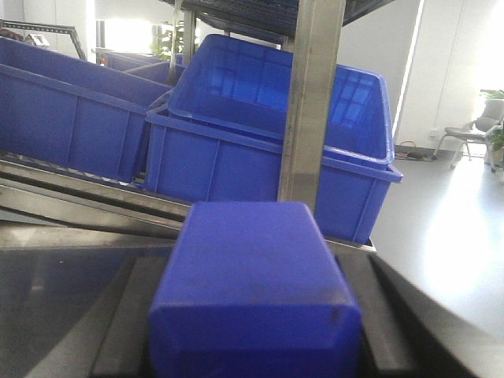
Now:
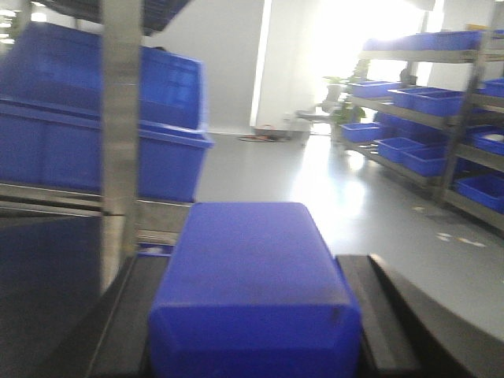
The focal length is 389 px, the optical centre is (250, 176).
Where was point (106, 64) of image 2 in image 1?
[297, 81]
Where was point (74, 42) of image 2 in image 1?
[247, 56]
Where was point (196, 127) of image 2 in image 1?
[383, 157]
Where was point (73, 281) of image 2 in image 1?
hidden
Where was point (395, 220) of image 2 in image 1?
out of view
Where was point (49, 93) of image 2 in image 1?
[217, 108]
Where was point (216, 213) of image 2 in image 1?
moved
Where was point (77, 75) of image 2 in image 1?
[246, 90]
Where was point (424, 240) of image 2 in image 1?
out of view
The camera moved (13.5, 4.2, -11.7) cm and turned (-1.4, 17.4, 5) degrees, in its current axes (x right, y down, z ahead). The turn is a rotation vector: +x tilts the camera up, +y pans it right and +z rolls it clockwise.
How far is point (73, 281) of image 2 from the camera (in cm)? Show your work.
Same point in image 1: hidden, so can't triangulate
Estimated depth: about 55.6 cm
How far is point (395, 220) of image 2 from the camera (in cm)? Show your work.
Same point in image 1: out of view, so can't triangulate
Estimated depth: about 274.3 cm
